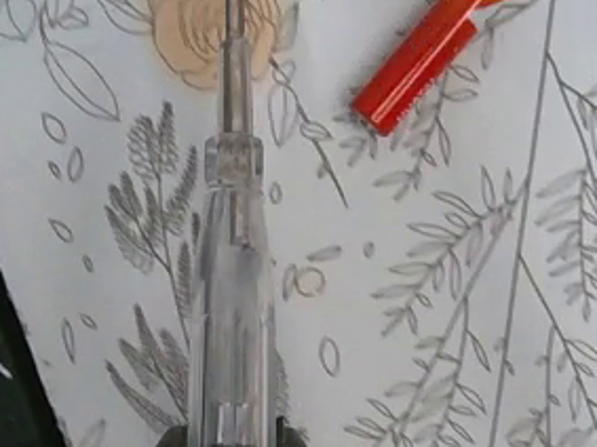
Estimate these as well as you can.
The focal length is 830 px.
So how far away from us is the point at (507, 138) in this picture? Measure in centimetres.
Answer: 17.4
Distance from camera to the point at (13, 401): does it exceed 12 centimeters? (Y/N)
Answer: Y.
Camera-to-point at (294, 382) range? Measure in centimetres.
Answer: 17.6
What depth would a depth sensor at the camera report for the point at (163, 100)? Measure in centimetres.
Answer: 17.5
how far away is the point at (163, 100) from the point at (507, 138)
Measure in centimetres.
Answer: 7.1
